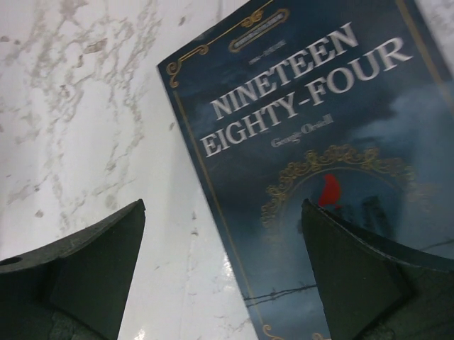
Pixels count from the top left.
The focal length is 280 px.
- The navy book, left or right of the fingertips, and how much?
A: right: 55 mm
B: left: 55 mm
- A
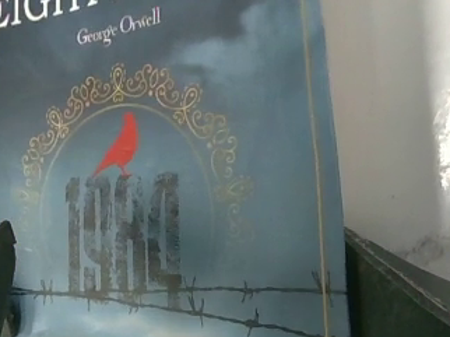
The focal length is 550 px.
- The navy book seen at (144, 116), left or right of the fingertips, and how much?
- Left: 7 mm.
